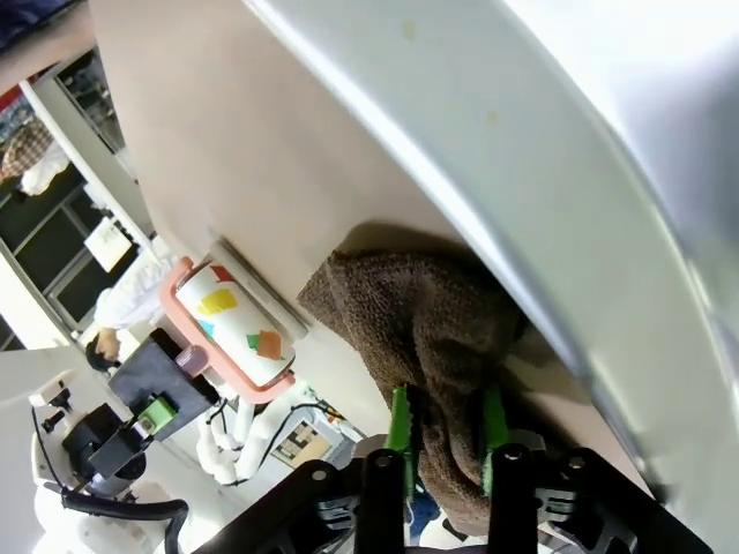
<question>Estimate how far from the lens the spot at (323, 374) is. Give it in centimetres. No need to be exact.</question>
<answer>about 52 cm</answer>
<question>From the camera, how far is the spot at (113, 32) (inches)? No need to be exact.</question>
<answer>about 6 in</answer>
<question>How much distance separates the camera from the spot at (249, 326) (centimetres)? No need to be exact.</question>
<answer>about 30 cm</answer>
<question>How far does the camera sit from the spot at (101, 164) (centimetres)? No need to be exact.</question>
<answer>about 134 cm</answer>
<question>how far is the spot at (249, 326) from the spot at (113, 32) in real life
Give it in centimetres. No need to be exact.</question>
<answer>about 22 cm</answer>
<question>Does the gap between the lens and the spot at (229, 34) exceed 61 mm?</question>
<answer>yep</answer>
